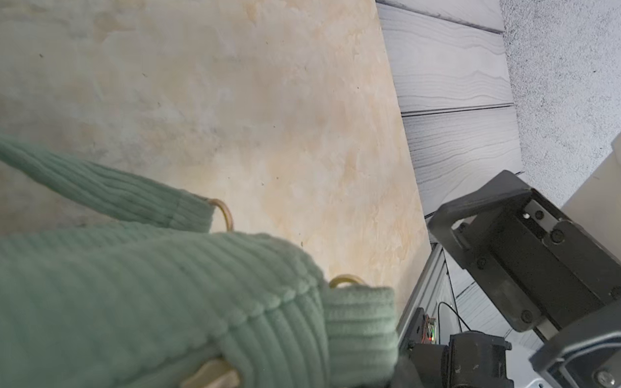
depth from camera for the surface at (323, 161)
Options: 16 in | 25 in
=> 16 in
depth from camera for the surface at (186, 32)
Options: 7 in | 11 in
=> 11 in
depth from camera for the surface at (7, 110)
Options: 8 in | 12 in
=> 8 in
depth from camera for the surface at (188, 26)
Options: 11 in | 5 in
=> 11 in
depth from camera for the surface at (571, 208)
Options: 7 in | 13 in
=> 7 in
depth from camera for the surface at (196, 36)
Options: 5 in | 11 in | 7 in | 3 in
=> 11 in
